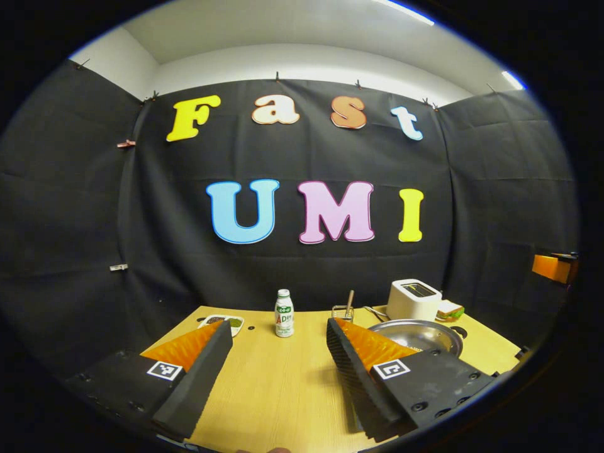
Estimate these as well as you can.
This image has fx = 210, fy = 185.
Input: How far apart are the green cap at <284, 293> and point <389, 221> in real space, point to point?
Output: 65.8 cm
Input: How far apart are point <192, 304> and point <178, 284> in real space, point to point?
Output: 13.2 cm
Input: How far apart are point <165, 338> and point <224, 163> in real space, point to point?
Output: 91.4 cm
Input: How far apart are point <401, 222> and point <308, 119> in real space, point to point?
Output: 78.2 cm
Input: What's the depth to point <165, 338>?
Output: 47.5 cm
Input: Give me the depth of the green cap at <284, 293>.
Output: 61.4 cm
Input: What's the z-distance of point <401, 222> from the camera?
Output: 95.4 cm
